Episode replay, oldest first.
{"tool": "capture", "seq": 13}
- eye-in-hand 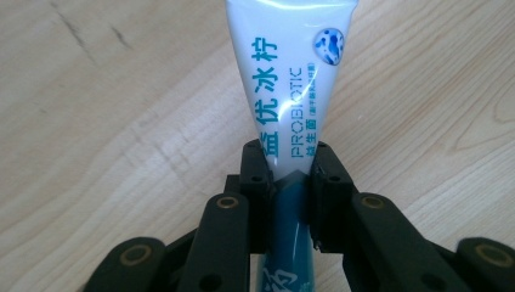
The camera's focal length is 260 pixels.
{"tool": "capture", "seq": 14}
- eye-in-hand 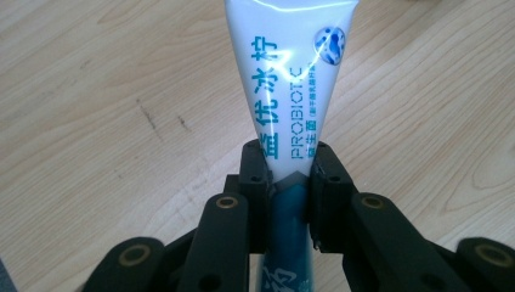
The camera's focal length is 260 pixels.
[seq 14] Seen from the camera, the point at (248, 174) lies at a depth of 8.2 cm.
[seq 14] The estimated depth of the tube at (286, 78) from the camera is 8.2 cm.
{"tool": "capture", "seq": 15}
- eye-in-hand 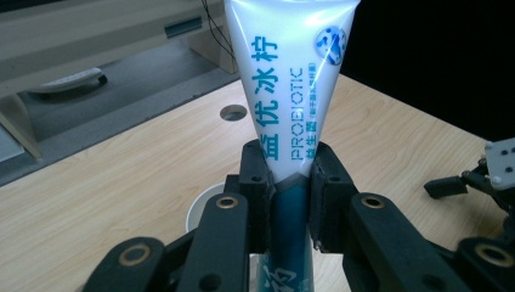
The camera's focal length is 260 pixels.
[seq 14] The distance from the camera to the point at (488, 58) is 20.5 cm.
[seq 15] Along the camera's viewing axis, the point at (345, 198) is 7.9 cm out.
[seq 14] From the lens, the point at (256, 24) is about 7.8 cm away.
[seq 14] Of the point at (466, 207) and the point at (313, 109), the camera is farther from the point at (466, 207).
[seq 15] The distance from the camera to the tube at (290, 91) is 8.2 cm.
